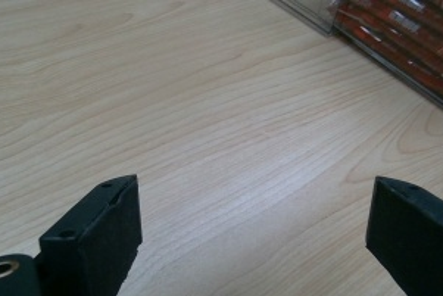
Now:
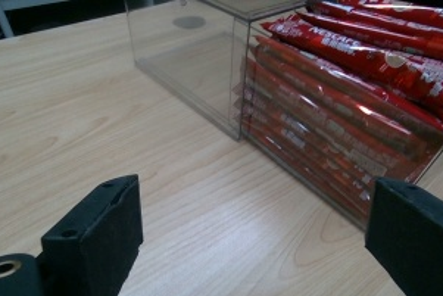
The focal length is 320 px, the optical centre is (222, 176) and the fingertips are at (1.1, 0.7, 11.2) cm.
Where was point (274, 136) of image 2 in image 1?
[376, 24]
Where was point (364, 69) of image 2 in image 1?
out of view
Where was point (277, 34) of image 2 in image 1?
out of view
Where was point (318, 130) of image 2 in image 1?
out of view
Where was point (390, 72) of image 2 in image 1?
out of view
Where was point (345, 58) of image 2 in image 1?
out of view
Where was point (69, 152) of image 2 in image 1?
[146, 28]
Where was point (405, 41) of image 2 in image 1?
out of view
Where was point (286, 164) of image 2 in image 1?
[384, 59]
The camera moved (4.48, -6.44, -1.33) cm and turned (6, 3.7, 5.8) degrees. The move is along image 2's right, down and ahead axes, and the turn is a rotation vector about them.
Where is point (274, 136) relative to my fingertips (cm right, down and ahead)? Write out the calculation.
Same point in image 1: (376, 24)
Lens distortion: small
With the camera's turn undone = (376, 24) rotated by (-6, -3.7, -5.8) degrees = (332, 54)
Shift in y = 54 - 136 = -82 px
Pixels from centre = 54 - 176 = -122 px
Depth = (focal length * move down - pixels from centre * move ahead) / shift = (320 * (-6.44) - (-122) * (-1.33)) / (-82) = (-2060.8 - 162.26) / (-82) = -2223.06 / (-82) = 27.1 cm
Right of the camera = (x - centre x) * depth / focal length = (274 - 222) * 27.1 / 320 = 4.4 cm
Down from the camera = (y - centre y) * depth / focal length = (136 - 176) * 27.1 / 320 = -3.4 cm
Offset = (right, down, depth) - fingertips = (4.4, -3.4, 27.1) - (1.1, 0.7, 11.2) = (3.3, -4.1, 15.9) cm
Between the fingers? no
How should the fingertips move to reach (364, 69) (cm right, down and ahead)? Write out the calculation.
Same point in image 1: out of view, so can't triangulate
Depth ~ 19.9 cm
Right of the camera = (x - centre x) * depth / focal length = (364 - 222) * 19.9 / 320 = 8.8 cm
Down from the camera = (y - centre y) * depth / focal length = (69 - 176) * 19.9 / 320 = -6.7 cm
Offset = (right, down, depth) - fingertips = (8.8, -6.7, 19.9) - (1.1, 0.7, 11.2) = (7.7, -7.4, 8.7) cm
Between the fingers? no
